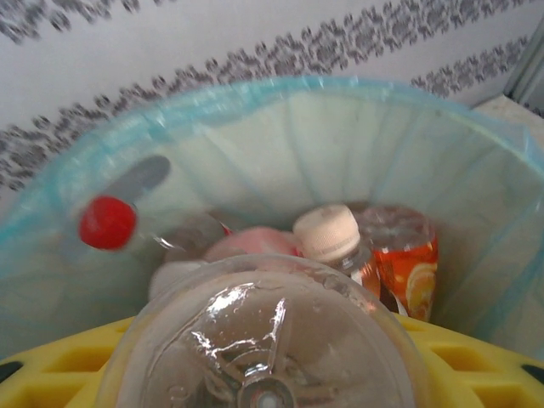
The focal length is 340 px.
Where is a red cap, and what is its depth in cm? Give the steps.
Position in the image: (108, 223)
Opposite edges: (96, 248), (118, 199)
Size in the image = √((118 − 96)² + (248 − 199)²) = 54 px
Physical size ≈ 3.0 cm
Depth = focal length × physical size / size in the image = 340 × 3.0 / 54 = 18.9 cm
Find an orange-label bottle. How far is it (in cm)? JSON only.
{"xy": [407, 263], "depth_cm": 20.0}
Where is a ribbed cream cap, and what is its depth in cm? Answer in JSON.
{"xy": [327, 234], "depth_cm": 16.5}
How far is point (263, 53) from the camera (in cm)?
38.1
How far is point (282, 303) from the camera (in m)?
0.071
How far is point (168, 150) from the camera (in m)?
0.228
